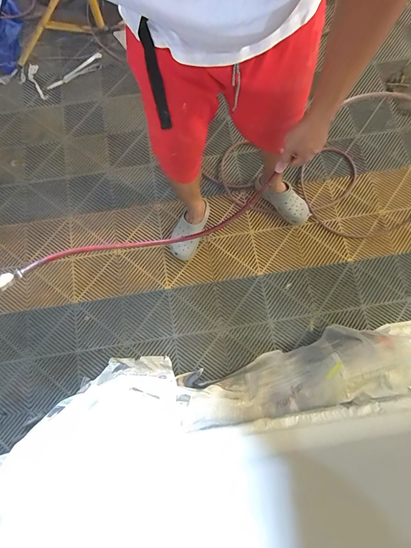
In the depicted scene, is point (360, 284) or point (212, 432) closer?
point (212, 432)

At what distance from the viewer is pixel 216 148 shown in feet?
4.47

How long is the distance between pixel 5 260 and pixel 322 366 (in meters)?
1.33

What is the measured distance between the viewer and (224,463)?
0.71 meters

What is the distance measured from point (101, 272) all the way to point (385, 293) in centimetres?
120.7

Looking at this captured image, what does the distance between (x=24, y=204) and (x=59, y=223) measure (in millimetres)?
205

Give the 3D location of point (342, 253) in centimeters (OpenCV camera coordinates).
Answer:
(59.4, -9.1, 127.6)

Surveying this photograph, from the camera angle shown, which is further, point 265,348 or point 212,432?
point 265,348

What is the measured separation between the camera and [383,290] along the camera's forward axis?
1.25 meters

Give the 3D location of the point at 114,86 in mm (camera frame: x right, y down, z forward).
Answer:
(-452, -926, 1404)

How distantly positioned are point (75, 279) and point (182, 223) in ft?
1.70

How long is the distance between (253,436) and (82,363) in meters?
0.75

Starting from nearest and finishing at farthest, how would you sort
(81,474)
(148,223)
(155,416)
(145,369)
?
(81,474)
(155,416)
(145,369)
(148,223)

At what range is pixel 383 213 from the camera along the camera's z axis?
1310mm

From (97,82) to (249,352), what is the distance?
1.48 meters

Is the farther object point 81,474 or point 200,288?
point 200,288

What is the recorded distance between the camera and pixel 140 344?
1.20 meters

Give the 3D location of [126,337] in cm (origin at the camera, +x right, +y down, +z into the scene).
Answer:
(-32.4, 26.2, 120.8)

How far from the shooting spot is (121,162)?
134.5 cm

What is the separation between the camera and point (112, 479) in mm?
709

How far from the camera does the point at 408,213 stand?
4.175ft

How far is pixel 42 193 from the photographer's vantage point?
1322 mm

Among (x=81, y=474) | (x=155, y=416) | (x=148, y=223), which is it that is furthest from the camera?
(x=148, y=223)
